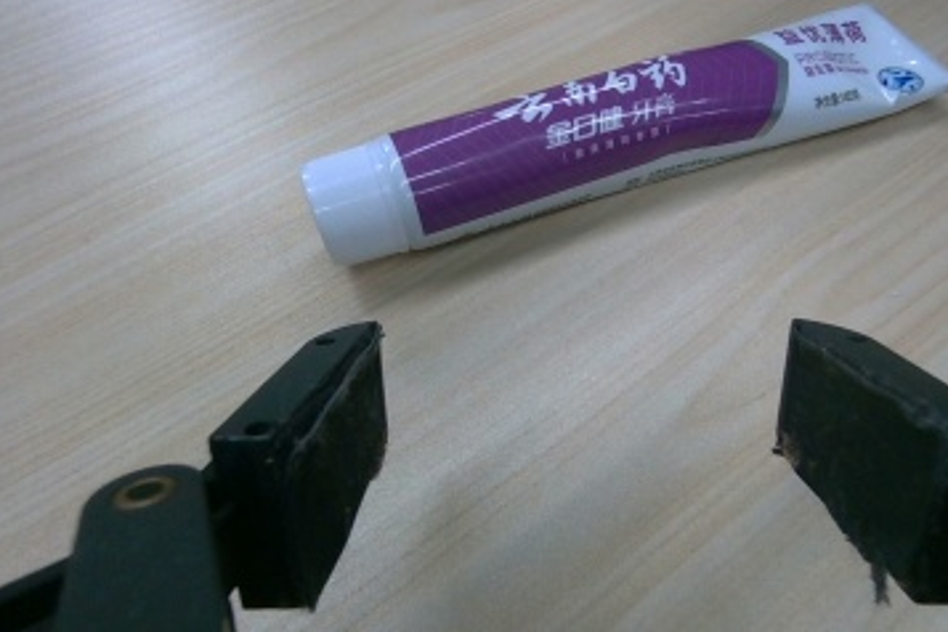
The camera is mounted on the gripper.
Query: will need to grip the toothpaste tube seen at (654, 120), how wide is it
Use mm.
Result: 30 mm
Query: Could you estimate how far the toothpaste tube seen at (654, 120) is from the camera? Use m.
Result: 0.151 m
